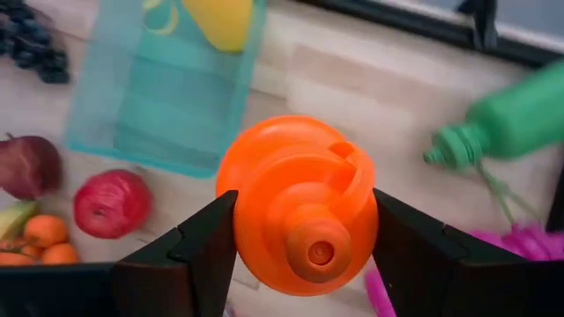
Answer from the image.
Which lies at the greater depth: the cap at (x=248, y=200) or the surface at (x=409, y=167)?
=> the surface at (x=409, y=167)
Which lies at the greater depth: the surface at (x=387, y=50) or the green bottle at (x=507, y=119)?
=> the surface at (x=387, y=50)
Which lies at the greater depth: the surface at (x=290, y=18) or the surface at (x=521, y=112)?
=> the surface at (x=290, y=18)
Could you estimate how far the surface at (x=153, y=122) is from the camera? Roughly is fine. Say it as you would aloud.
=> thirty-eight centimetres
